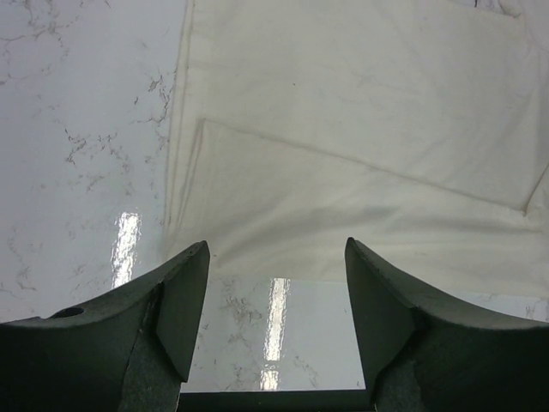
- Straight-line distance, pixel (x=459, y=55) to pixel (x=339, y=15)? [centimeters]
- 16.7 centimeters
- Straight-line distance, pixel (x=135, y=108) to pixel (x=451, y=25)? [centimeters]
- 38.9 centimeters
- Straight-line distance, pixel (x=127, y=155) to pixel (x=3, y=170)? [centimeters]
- 9.6 centimeters
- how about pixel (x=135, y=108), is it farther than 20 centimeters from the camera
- yes
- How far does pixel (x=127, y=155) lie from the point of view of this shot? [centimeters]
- 30.0 centimeters
